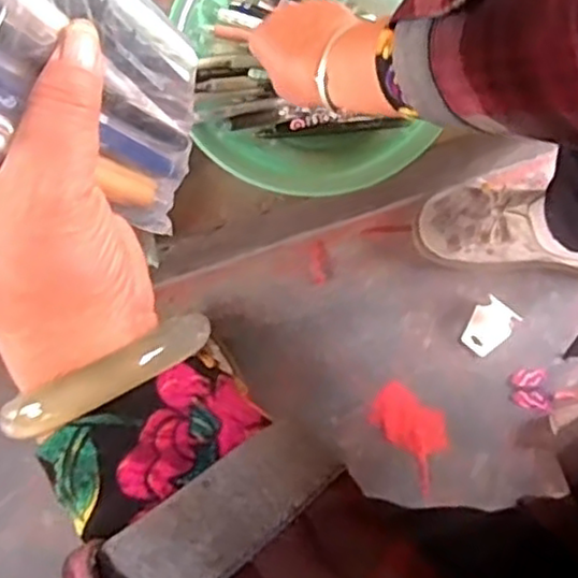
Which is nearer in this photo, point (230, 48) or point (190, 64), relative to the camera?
point (190, 64)

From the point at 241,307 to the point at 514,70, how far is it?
50.8cm

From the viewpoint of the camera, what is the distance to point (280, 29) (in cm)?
49.1

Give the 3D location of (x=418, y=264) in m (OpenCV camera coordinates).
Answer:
(0.141, -0.029, 0.804)

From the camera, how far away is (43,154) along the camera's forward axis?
0.745 feet

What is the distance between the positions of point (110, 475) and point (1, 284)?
0.224 ft

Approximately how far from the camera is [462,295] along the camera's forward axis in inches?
31.30

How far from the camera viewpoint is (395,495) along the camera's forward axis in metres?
0.774

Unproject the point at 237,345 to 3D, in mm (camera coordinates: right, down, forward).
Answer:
(-53, 55, 804)

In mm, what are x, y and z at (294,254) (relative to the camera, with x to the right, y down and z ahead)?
(7, -41, 809)

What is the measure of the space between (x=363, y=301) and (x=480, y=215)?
15.6cm

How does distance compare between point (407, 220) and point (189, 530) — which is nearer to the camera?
point (189, 530)

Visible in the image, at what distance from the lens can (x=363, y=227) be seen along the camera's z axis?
2.652 feet

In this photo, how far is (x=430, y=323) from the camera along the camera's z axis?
794mm

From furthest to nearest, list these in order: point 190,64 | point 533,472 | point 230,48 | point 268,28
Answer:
point 533,472
point 230,48
point 268,28
point 190,64

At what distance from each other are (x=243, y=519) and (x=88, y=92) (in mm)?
144

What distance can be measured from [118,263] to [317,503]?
107 mm

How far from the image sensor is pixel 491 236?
29.00 inches

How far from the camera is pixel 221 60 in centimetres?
58.5

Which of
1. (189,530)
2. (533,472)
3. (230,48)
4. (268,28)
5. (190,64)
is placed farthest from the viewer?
(533,472)

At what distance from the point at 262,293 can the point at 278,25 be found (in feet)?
1.191

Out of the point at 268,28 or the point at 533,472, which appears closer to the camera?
the point at 268,28

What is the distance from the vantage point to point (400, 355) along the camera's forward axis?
792mm
